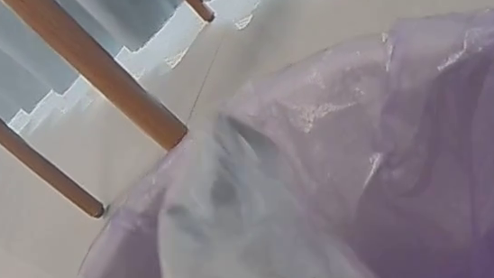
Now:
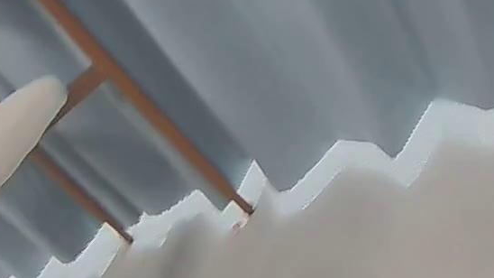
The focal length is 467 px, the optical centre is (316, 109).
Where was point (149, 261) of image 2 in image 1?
[227, 44]
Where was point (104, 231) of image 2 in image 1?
[180, 9]
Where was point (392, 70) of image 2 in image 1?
out of view
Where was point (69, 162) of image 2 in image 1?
out of view
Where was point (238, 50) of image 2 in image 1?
out of view
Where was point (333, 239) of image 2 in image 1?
out of view
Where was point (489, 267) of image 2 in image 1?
out of view
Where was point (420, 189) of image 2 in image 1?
out of view
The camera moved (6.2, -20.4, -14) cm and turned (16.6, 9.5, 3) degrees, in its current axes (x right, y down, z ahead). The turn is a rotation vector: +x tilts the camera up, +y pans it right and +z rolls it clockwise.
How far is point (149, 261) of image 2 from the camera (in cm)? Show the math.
Match in image 1: (227, 44)
Lens distortion: too large to triangulate
Depth by eye ≈ 92.2 cm
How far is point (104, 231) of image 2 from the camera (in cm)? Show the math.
Match in image 1: (180, 9)
Lens distortion: too large to triangulate
Depth by eye ≈ 102.2 cm
